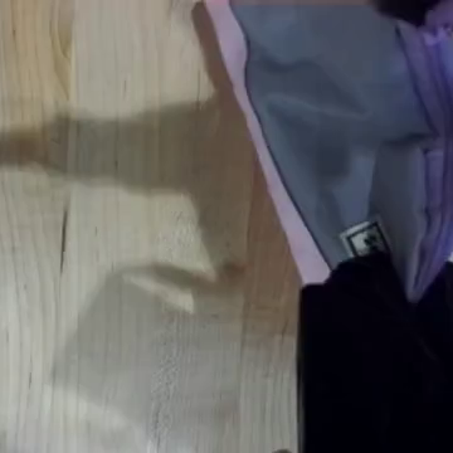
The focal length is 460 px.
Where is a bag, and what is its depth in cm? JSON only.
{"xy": [369, 98], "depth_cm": 17.9}
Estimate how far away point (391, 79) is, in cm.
17.4
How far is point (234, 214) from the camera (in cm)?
24.4
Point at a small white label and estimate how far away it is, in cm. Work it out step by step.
Location: (363, 238)
Edge pixels: (345, 246), (384, 234)
Size in the image = √((384 - 345)² + (246 - 234)²) = 41 px
Physical size ≈ 1.7 cm
Distance from the camera = focal length · physical size / size in the image = 460 · 1.7 / 41 = 19.1 cm
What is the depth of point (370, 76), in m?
0.177
